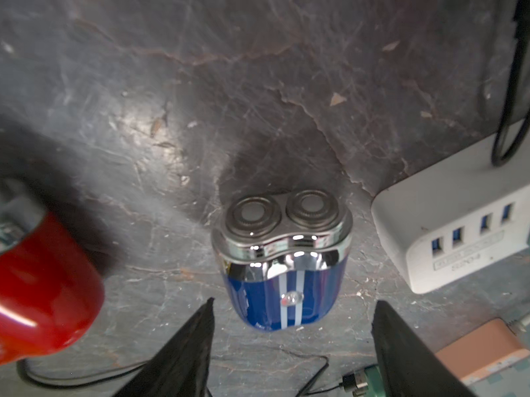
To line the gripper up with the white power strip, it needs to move 7 cm right.
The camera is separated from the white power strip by 9 cm.
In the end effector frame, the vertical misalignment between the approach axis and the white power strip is 4 cm up.
